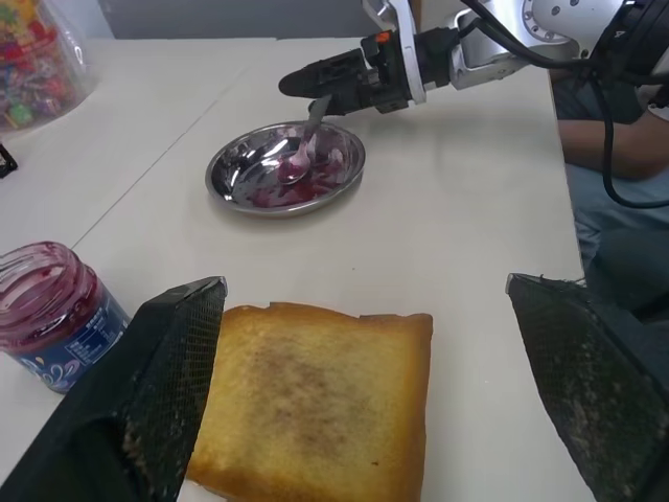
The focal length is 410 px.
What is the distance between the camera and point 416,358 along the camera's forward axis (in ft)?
0.72

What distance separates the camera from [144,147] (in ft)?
1.52

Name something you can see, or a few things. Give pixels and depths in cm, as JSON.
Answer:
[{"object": "slice", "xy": [319, 403], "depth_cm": 20.7}]

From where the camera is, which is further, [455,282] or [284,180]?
[284,180]

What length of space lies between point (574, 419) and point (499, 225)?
0.25m

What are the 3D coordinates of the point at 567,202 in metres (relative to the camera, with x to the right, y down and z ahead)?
(0.177, -0.040, 0.318)

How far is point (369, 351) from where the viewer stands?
0.733 feet

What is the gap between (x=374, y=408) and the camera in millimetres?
201

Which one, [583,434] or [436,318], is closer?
[583,434]

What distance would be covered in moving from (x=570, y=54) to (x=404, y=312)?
21.9 cm

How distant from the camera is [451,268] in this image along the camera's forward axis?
0.28m

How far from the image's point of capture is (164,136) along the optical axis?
47.5 centimetres

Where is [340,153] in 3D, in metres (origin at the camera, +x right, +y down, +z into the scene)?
(0.004, -0.091, 0.377)

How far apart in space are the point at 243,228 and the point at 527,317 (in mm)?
277

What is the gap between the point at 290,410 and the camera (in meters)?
0.21

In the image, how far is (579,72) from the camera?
0.30m

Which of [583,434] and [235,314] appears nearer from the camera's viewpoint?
[583,434]

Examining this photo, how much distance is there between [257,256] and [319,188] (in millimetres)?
85
